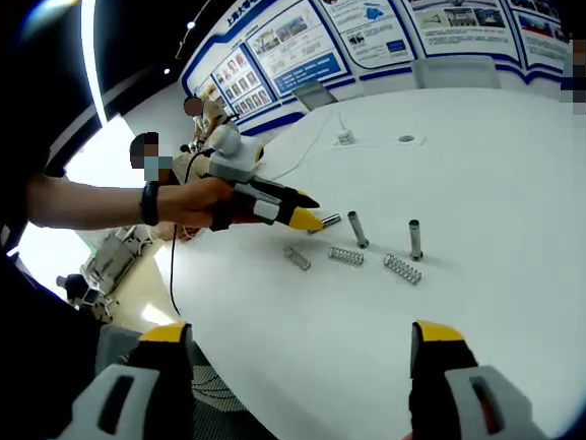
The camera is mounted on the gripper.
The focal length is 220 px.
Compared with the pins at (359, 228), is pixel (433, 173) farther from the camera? Yes
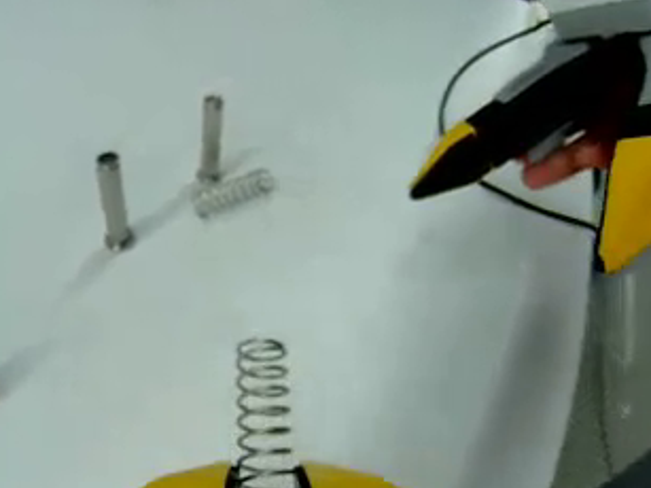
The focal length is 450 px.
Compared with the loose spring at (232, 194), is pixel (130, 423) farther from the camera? No
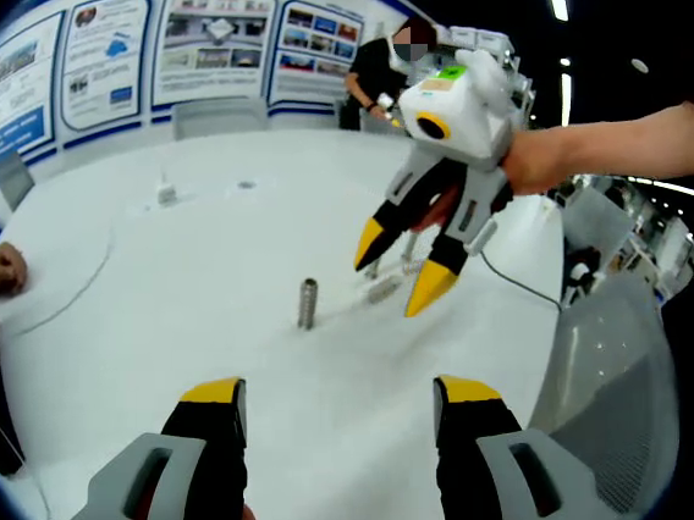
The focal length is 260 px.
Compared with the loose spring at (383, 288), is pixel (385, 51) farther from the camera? Yes
